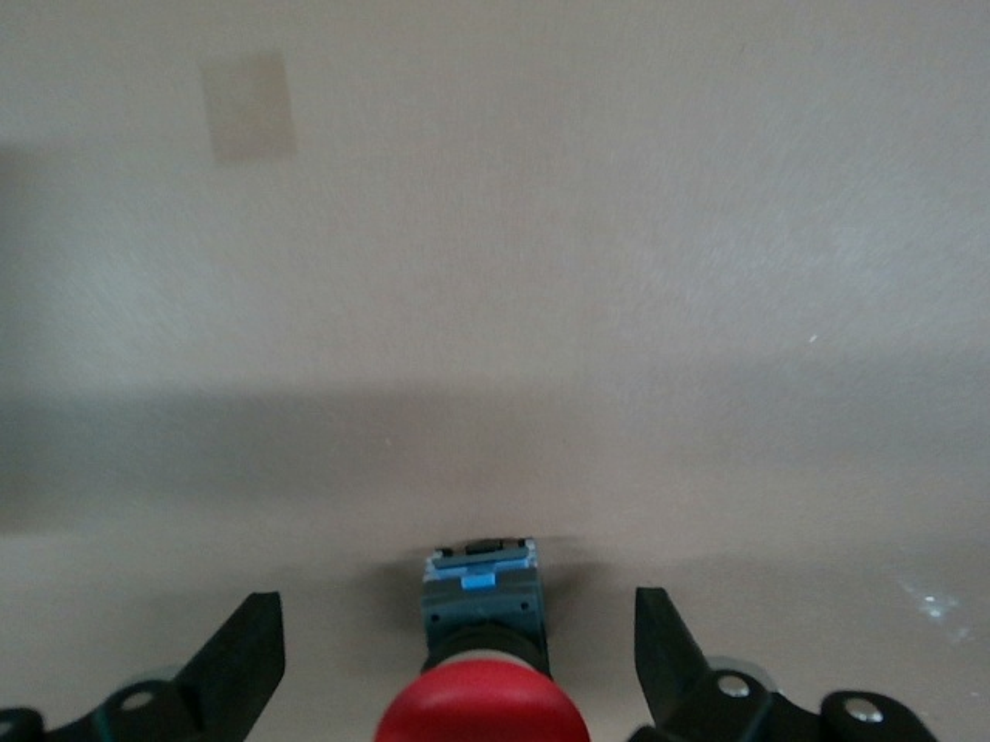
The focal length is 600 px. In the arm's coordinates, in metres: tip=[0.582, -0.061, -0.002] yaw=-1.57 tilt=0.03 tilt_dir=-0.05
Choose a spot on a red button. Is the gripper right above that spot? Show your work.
Red button: at (481, 702)
Going straight down, the gripper lands at: (462, 604)
Error right in the image: about 0.007 m
Error up in the image: about 0.007 m (as if seen from straight overhead; perspective puts the point's pixel below the landing spot)
Image right, in the arm's axes = (cos(yaw), sin(yaw)) = (cos(-1.57), sin(-1.57)) = (0.001, -1.000)
Image up, in the arm's axes = (-sin(yaw), cos(yaw)) = (1.000, 0.001)
Move = error right * image right + error up * image up = 0.007 * (0.001, -1.000) + 0.007 * (1.000, 0.001) = (0.007, -0.007) m
New position = tip + move = (0.582, -0.061) + (0.007, -0.007) = (0.589, -0.068) m
Length of the move = sqrt(0.007^2 + (-0.007)^2) = 0.010 m
Lined up (within 0.02 m)? 0.010 < 0.02, so yes
